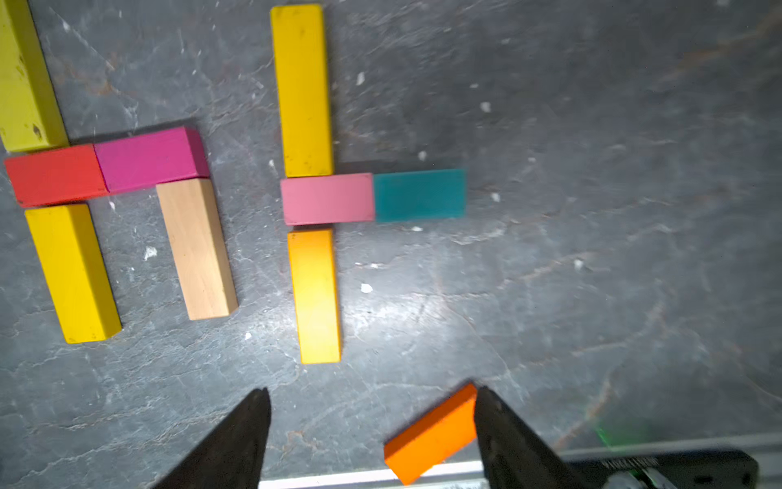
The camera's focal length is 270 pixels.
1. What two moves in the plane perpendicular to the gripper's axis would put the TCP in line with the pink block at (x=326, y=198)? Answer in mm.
35 mm left and 34 mm up
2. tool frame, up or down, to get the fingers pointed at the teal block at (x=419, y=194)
up
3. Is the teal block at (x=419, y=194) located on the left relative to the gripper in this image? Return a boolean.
false
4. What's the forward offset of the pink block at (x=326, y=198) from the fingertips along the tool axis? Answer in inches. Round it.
4 in
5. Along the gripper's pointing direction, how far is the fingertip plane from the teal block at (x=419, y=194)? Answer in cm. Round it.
11 cm
